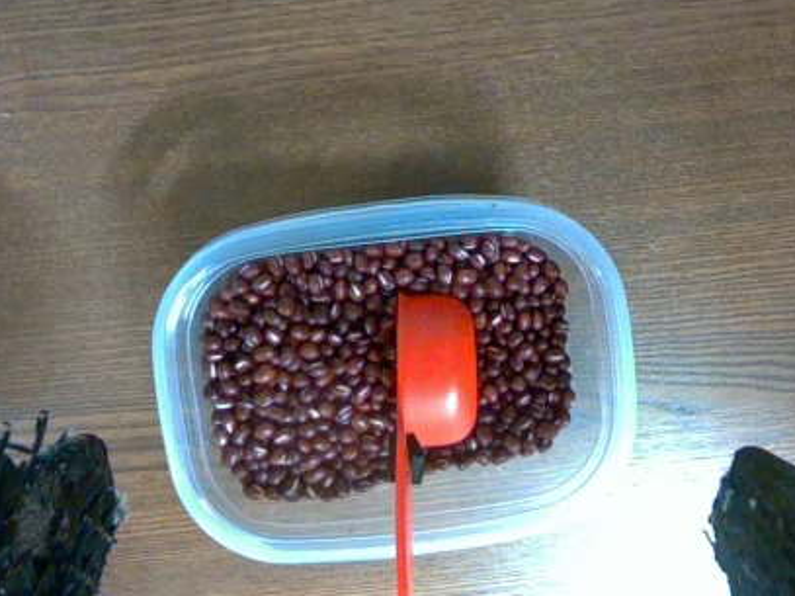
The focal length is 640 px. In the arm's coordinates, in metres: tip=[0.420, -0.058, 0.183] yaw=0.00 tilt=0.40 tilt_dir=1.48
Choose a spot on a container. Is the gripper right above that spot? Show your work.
Container: pixel (483, 505)
Where the gripper would land: (411, 333)
Error right in the picture ≈ 0.026 m
Error up in the picture ≈ -0.063 m
Picture right, in the arm's axes = (cos(yaw), sin(yaw)) = (cos(0.00), sin(0.00)) = (1.000, 0.000)
Picture up, in the arm's axes = (-sin(yaw), cos(yaw)) = (0.000, 1.000)
Move = error right × picture right + error up × picture up = 0.026 × (1.000, 0.000) + (-0.063) × (0.000, 1.000) = (0.026, -0.063) m
Goal = tip + move = (0.420, -0.058) + (0.026, -0.063) = (0.446, -0.121) m
Length of the move = √(0.026² + (-0.063)²) = 0.068 m
Lined up (within 0.02 m)? 0.068 ≥ 0.02, so no
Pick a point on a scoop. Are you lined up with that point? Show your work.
Scoop: pixel (436, 352)
Where the gripper would land: (411, 333)
Error right in the picture ≈ 0.009 m
Error up in the picture ≈ -0.007 m
Picture right, in the arm's axes = (cos(yaw), sin(yaw)) = (cos(0.00), sin(0.00)) = (1.000, 0.000)
Picture up, in the arm's axes = (-sin(yaw), cos(yaw)) = (0.000, 1.000)
Move = error right × picture right + error up × picture up = 0.009 × (1.000, 0.000) + (-0.007) × (0.000, 1.000) = (0.009, -0.007) m
Goal = tip + move = (0.420, -0.058) + (0.009, -0.007) = (0.429, -0.065) m
Length of the move = √(0.009² + (-0.007)²) = 0.011 m
Lined up (within 0.02 m)? 0.011 < 0.02, so yes
